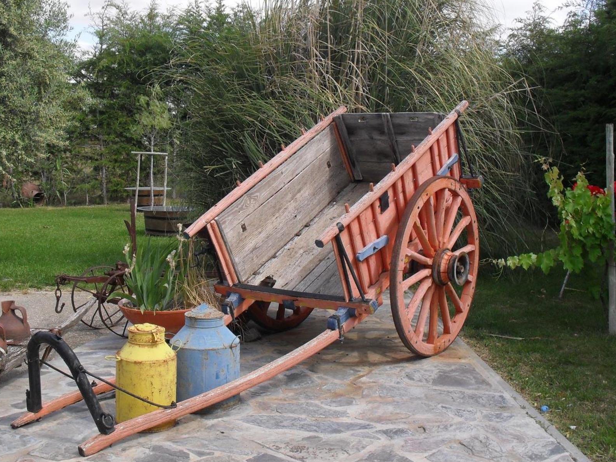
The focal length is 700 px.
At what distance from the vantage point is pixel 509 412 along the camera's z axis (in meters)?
3.77

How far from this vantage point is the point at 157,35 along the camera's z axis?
54.4ft

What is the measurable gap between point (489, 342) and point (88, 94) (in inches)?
250

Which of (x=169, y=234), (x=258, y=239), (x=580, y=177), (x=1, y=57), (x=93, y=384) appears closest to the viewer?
(x=93, y=384)

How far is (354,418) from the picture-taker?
12.0 feet

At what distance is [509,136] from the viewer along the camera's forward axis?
252 inches

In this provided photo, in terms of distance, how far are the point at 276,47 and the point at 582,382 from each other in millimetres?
3678

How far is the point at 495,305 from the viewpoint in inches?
248

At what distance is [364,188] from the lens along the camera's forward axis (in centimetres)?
540

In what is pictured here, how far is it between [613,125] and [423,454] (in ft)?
16.0

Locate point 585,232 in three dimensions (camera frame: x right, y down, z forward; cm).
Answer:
(200, 1, 515)

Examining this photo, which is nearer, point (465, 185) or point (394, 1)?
point (465, 185)

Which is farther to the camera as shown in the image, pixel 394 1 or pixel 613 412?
pixel 394 1

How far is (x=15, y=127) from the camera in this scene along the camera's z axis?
772 cm

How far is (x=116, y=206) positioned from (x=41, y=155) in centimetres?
929

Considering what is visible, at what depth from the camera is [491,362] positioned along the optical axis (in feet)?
15.6

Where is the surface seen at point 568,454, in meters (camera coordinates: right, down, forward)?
(1.17, 1.01, 3.24)

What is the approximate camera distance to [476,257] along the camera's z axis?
16.6 ft

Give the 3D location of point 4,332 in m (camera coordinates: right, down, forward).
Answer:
(-1.80, 0.60, 4.08)

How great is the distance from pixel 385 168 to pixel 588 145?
13.1 ft

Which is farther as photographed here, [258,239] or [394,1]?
[394,1]

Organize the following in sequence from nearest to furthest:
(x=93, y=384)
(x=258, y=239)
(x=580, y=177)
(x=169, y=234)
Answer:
(x=93, y=384)
(x=258, y=239)
(x=580, y=177)
(x=169, y=234)

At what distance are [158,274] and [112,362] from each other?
0.66 metres
